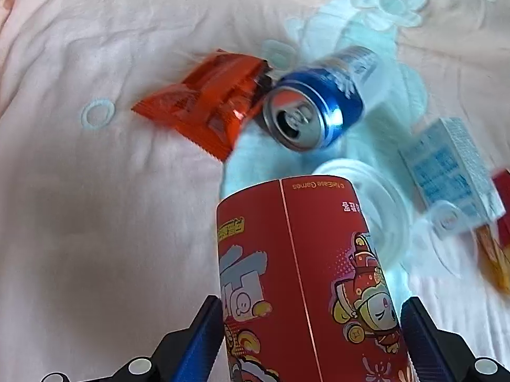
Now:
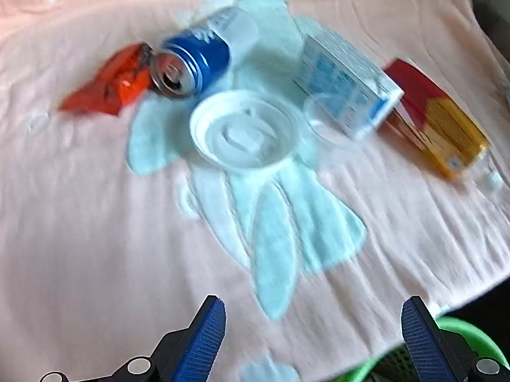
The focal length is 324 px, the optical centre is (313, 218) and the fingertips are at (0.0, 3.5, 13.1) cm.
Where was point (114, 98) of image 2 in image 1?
[219, 129]
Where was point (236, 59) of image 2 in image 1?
[362, 119]
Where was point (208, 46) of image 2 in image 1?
[347, 101]
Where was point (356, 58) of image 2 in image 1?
[476, 163]
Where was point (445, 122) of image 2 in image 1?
out of view
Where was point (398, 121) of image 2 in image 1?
[483, 231]
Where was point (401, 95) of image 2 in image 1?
[502, 214]
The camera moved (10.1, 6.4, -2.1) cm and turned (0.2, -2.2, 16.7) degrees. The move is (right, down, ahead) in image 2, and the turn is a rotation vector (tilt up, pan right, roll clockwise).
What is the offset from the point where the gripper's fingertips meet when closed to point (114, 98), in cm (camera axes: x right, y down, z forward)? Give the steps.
Match in image 1: (219, 129)
Lens distortion: too large to triangulate
Depth: about 21.7 cm
Right of the camera: about -16.4 cm
Down from the camera: about -9.9 cm
Offset = (right, down, depth) - fingertips = (-16.4, -9.9, 21.7) - (0.0, 3.5, 13.1) = (-16.4, -13.4, 8.6) cm
Between the fingers? no
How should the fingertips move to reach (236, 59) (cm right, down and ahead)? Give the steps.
Match in image 1: (362, 119)
Lens distortion: too large to triangulate
Depth: about 28.7 cm
Right of the camera: about -7.6 cm
Down from the camera: about -15.8 cm
Offset = (right, down, depth) - fingertips = (-7.6, -15.8, 28.7) - (0.0, 3.5, 13.1) = (-7.6, -19.3, 15.6) cm
Between the fingers? no
